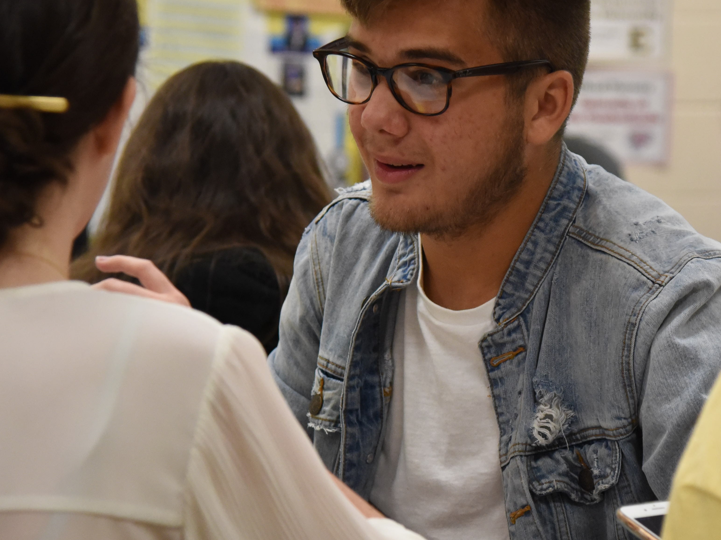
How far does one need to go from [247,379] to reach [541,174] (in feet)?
2.32

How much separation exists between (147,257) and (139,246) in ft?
0.13

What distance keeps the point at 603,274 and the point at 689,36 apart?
7.25 feet

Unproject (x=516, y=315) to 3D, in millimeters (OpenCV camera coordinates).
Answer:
(197, 57, 1371)

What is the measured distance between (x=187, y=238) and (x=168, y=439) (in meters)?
1.15

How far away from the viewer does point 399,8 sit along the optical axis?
1.36 meters

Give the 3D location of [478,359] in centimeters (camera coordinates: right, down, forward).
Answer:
(15, 11, 140)

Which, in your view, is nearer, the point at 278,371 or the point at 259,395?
the point at 259,395

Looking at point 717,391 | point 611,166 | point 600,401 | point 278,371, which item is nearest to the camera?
point 717,391

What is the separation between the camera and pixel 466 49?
1351mm

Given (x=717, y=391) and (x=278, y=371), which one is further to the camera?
(x=278, y=371)

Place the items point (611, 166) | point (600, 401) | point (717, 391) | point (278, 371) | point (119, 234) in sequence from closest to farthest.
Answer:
point (717, 391), point (600, 401), point (278, 371), point (119, 234), point (611, 166)

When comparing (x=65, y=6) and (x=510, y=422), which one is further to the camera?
(x=510, y=422)

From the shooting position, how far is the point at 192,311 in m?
0.87

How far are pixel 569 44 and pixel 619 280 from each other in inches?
13.4

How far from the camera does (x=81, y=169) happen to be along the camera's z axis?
0.89 m

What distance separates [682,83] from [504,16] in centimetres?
213

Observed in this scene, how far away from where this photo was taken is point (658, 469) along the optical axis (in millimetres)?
1231

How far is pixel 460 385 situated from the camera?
140 centimetres

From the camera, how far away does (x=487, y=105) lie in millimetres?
1369

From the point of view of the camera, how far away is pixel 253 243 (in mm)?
1941

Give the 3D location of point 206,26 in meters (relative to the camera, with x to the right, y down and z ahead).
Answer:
(-0.44, -0.70, 3.15)

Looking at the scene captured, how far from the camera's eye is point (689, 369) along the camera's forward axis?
1214mm
